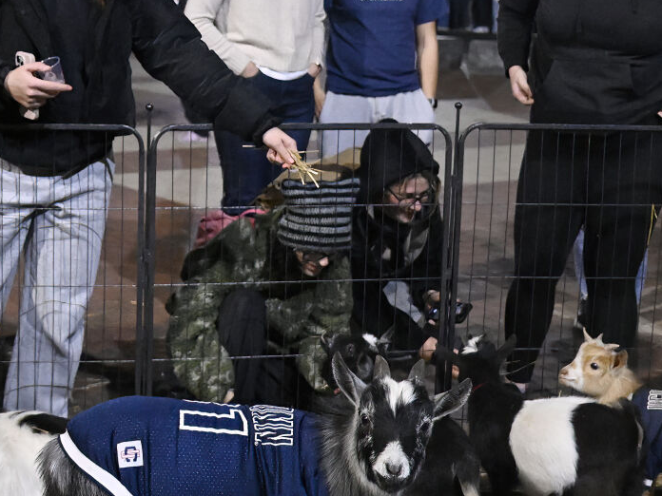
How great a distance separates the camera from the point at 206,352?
510 centimetres

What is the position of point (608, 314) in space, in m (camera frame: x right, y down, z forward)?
(1.10, 0.26, 5.54)

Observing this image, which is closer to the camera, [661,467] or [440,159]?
[661,467]

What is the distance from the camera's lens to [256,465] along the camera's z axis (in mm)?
3362

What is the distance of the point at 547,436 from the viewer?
4491 mm

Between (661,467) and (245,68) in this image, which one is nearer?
(661,467)

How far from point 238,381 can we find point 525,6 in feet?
6.66

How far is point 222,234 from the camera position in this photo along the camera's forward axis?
524 cm

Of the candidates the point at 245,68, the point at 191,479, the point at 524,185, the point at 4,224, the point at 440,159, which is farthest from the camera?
the point at 440,159

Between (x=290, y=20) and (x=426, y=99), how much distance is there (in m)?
0.82

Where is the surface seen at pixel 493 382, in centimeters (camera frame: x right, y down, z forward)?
(55, 46, 475)

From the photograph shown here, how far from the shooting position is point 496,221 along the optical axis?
9723mm

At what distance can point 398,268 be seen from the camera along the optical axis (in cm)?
524

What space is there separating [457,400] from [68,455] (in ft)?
3.42

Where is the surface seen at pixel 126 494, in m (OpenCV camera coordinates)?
(-0.50, 0.61, 3.30)

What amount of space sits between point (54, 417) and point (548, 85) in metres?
2.56

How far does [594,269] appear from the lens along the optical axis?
5.49 meters

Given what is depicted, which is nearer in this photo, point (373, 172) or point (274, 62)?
point (373, 172)

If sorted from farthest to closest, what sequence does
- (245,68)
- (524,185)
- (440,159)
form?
1. (440,159)
2. (245,68)
3. (524,185)

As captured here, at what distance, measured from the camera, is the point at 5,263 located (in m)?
4.62

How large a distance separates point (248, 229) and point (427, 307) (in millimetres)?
746

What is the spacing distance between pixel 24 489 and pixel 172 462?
0.77 m

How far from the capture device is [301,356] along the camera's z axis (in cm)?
509
